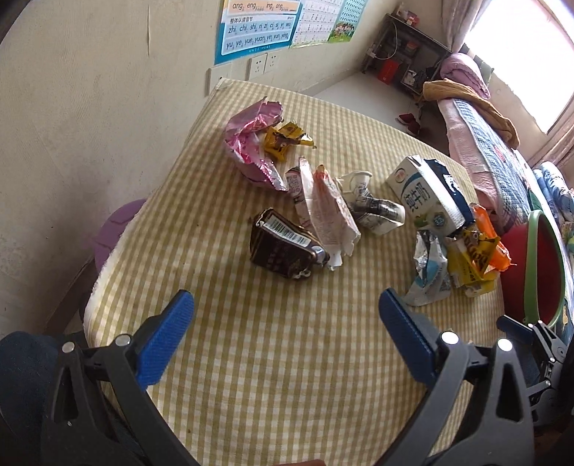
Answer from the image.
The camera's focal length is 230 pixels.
How far does the camera sit from the surface at (374, 81), in cm?

Close to 171.1 centimetres.

How far does the camera sit from the surface at (190, 390), in cm?

Close to 13.4 centimetres.

How far does the camera sit from the surface at (219, 397), in cm?

Close to 13.7 centimetres.

How far does the camera sit from the surface at (151, 216), in cm?

Close to 19.1 centimetres.

How far does the camera sit from the surface at (336, 375), in cm?

Close to 16.5 centimetres.

How far does the camera sit from the surface at (385, 132), in cm?

Close to 35.9 centimetres.

What's the depth to the surface at (301, 278), in cm?

It's 19.9 centimetres away.

